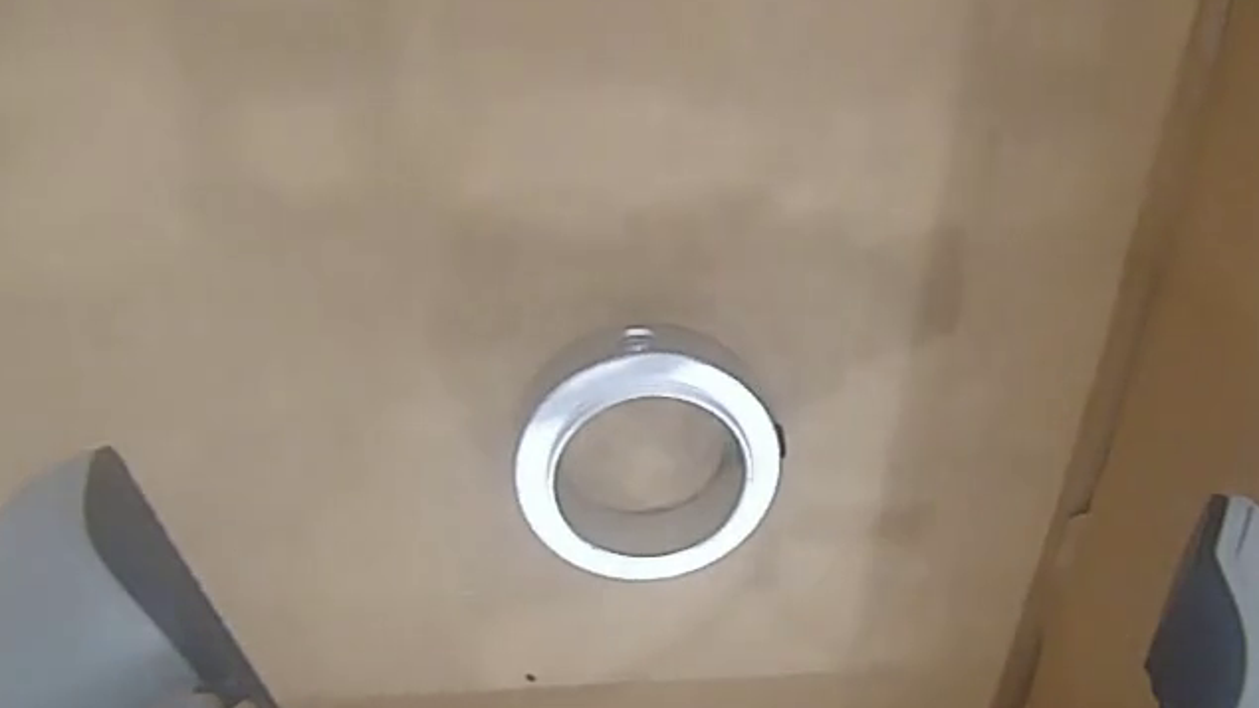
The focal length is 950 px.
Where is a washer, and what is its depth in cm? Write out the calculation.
Location: (631, 363)
Opposite edges: (537, 537), (747, 380)
Size in pixels = √((747 - 537)² + (537 - 380)²) = 262 px
True size ≈ 4.9 cm
Distance = focal length × true size / size in pixels = 950 × 4.9 / 262 = 17.8 cm
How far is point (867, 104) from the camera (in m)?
0.161
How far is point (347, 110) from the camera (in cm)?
14.9
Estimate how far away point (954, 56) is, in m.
0.159
